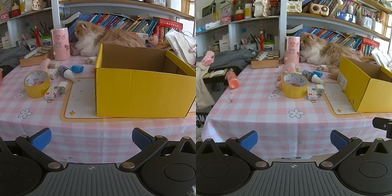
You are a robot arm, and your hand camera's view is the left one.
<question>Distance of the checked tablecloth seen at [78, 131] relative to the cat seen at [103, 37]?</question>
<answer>approx. 46.6 centimetres</answer>
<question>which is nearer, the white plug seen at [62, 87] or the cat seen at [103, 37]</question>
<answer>the white plug</answer>
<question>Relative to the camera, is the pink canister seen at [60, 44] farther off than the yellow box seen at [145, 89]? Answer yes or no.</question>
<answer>yes</answer>
